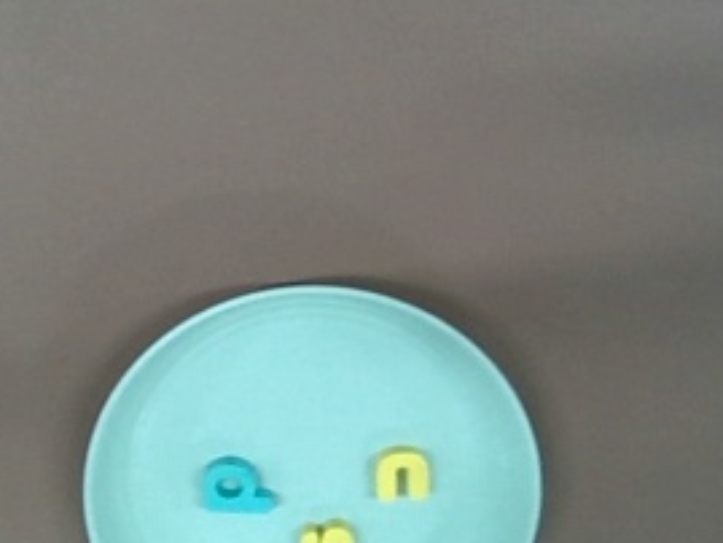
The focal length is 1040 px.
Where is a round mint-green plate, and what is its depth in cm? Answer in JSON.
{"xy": [315, 458], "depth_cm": 46.8}
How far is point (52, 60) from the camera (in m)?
0.430
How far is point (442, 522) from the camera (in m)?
0.474
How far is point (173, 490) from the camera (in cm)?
47.1
